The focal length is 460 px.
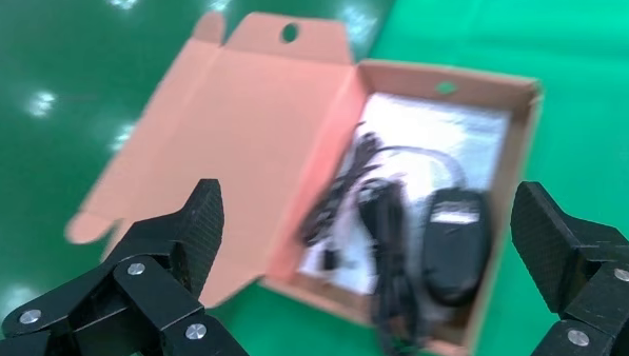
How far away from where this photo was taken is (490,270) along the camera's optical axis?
1.151ft

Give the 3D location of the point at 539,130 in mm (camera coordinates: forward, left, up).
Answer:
(401, -204, 43)

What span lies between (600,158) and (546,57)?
117mm

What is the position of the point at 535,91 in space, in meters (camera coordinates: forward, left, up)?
(0.385, -0.193, 0.076)

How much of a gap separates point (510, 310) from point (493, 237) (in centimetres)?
5.8

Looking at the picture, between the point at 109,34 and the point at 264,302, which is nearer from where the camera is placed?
the point at 264,302

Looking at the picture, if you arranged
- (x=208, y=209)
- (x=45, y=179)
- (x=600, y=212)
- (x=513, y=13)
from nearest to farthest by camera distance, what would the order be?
(x=208, y=209) → (x=600, y=212) → (x=513, y=13) → (x=45, y=179)

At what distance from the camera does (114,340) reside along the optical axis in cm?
10.8

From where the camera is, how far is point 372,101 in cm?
48.4

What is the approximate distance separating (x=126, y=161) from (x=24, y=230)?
193 mm

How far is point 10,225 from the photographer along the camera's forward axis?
607 mm

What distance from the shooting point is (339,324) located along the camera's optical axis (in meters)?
0.399

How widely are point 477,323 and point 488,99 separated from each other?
0.206 m

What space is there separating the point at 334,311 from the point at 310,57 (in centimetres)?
26.5

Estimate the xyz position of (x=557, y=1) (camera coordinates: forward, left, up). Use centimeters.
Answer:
(44.9, -25.0, 18.2)

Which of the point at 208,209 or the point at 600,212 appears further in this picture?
the point at 600,212

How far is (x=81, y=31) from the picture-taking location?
74.7 cm

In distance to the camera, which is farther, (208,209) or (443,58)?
(443,58)

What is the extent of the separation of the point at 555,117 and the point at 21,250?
24.39 inches

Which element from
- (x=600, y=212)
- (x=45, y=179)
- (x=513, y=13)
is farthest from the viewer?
(x=45, y=179)

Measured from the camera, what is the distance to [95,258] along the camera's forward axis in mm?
529

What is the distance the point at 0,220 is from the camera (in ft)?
2.030

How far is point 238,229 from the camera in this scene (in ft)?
1.414
